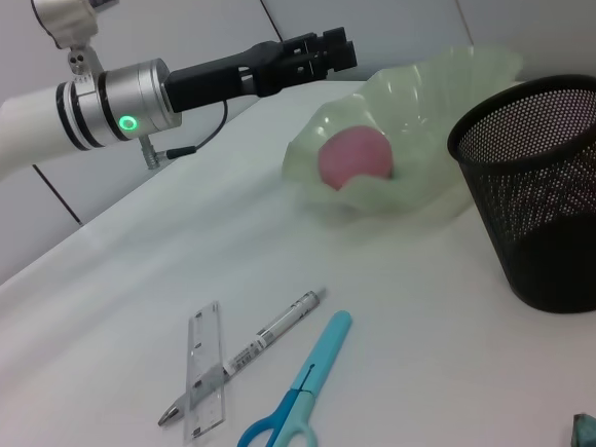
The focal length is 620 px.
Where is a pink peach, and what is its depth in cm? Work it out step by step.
Position in the image: (356, 155)
Edge pixels: (318, 164), (390, 147)
Size in pixels = sqrt((390 - 318)^2 + (164 - 147)^2) = 74 px
True size: about 6.8 cm
Depth = focal length * true size / size in pixels = 620 * 6.8 / 74 = 57.0 cm
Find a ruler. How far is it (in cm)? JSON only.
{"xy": [207, 370], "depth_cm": 44.6}
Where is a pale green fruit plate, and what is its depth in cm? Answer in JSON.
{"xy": [431, 185], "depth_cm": 48.8}
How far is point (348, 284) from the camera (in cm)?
46.1
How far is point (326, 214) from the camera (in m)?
0.566
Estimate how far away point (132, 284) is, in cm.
63.6
